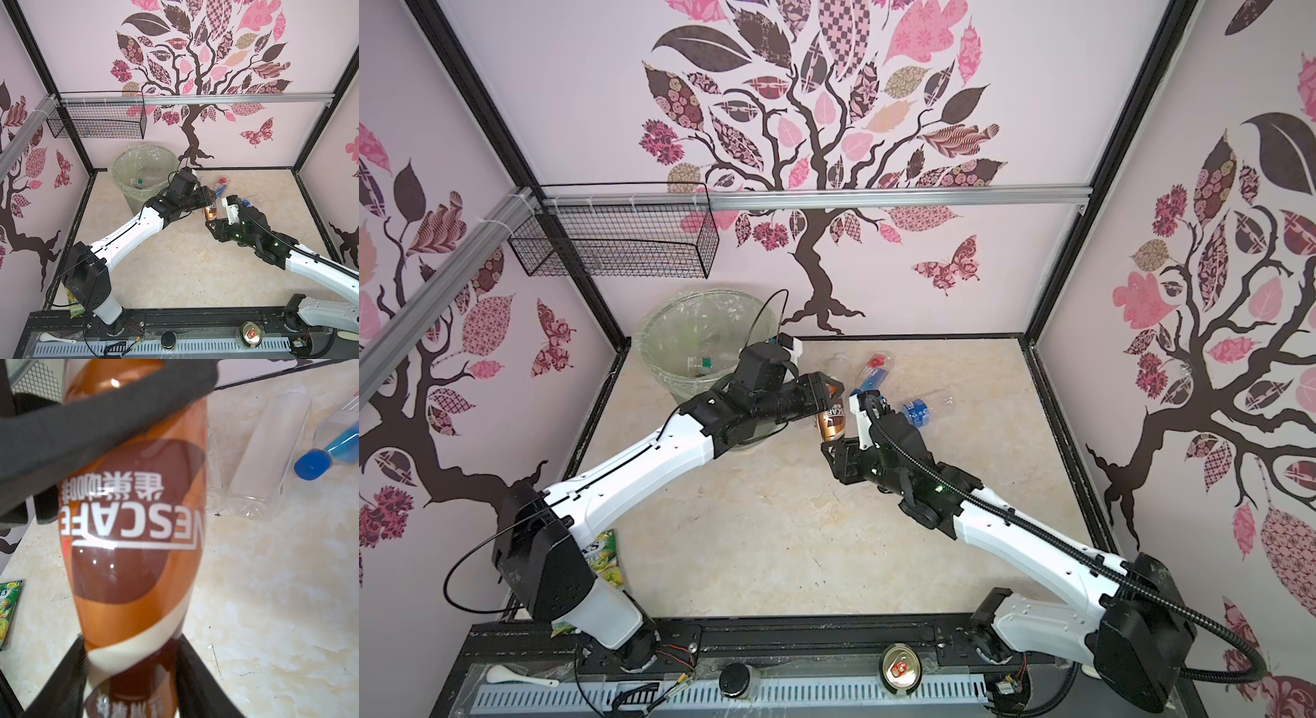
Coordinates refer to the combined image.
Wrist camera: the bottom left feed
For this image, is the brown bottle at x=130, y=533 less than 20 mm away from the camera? no
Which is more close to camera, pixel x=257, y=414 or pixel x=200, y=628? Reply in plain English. Depth-wise, of pixel x=257, y=414 and pixel x=200, y=628, the nearer is pixel x=200, y=628.
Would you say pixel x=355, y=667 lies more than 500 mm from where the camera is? no
